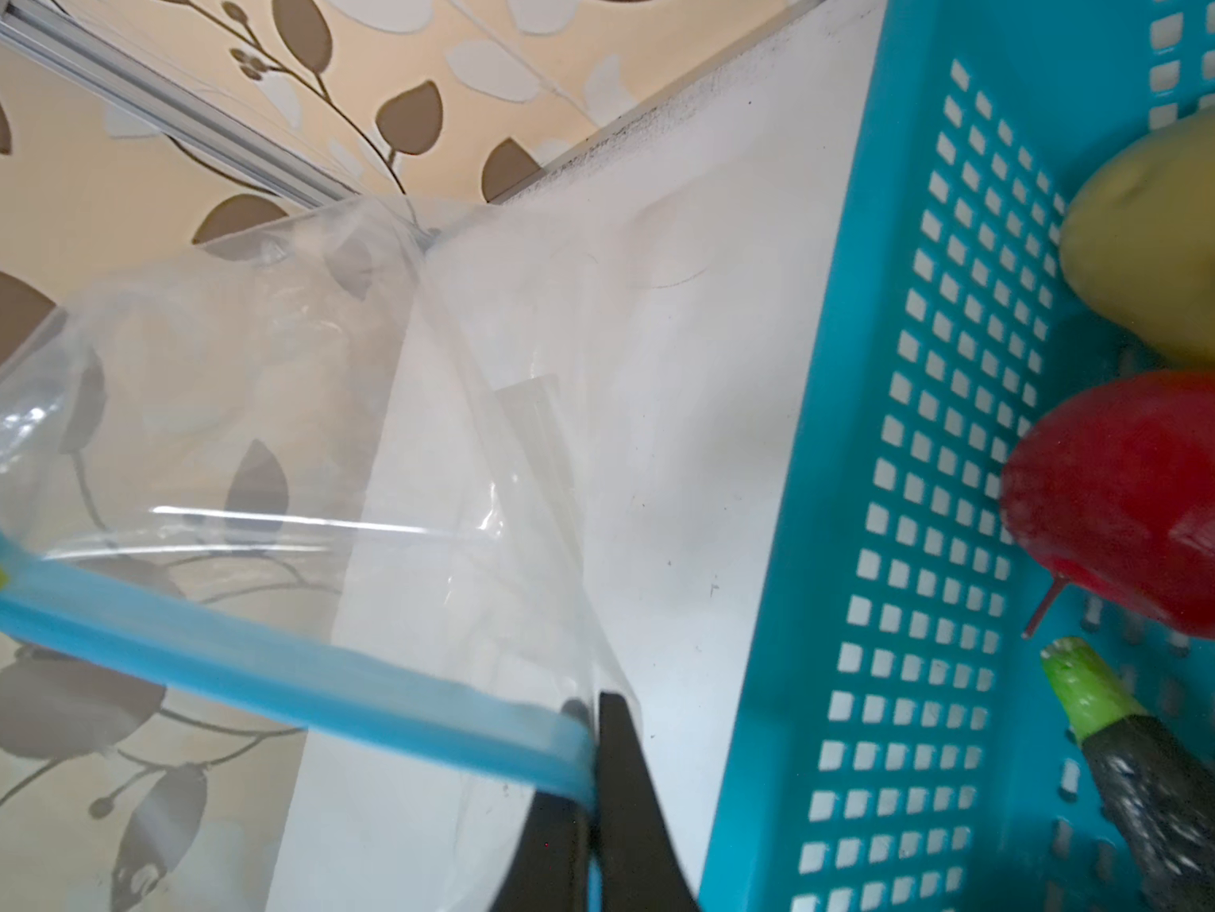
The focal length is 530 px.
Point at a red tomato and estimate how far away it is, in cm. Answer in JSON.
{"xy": [1170, 486], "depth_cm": 11.7}
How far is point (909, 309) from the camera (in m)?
0.137
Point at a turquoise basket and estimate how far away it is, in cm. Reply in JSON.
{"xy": [911, 787], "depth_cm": 14.2}
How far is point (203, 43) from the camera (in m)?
0.456
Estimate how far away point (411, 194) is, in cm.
60.5
